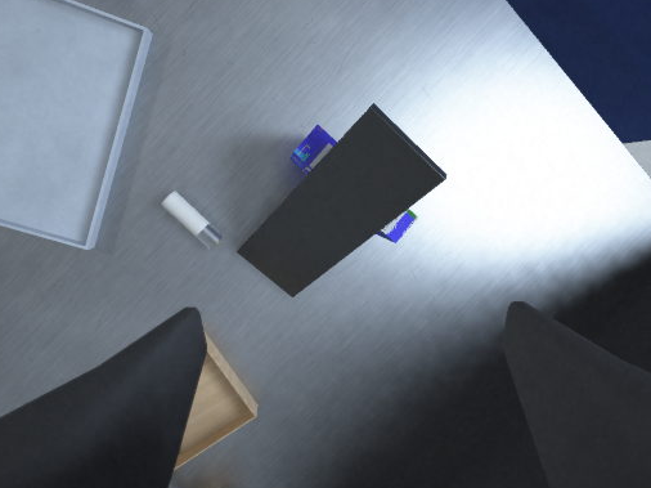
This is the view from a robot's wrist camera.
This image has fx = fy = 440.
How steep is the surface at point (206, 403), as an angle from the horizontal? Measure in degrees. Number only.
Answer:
0
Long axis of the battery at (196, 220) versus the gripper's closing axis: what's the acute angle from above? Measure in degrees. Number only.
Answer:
47
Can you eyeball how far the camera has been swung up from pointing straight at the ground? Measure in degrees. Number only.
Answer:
10
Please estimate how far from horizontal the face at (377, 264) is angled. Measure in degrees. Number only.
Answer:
0
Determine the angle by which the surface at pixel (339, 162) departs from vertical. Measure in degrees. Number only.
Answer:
48
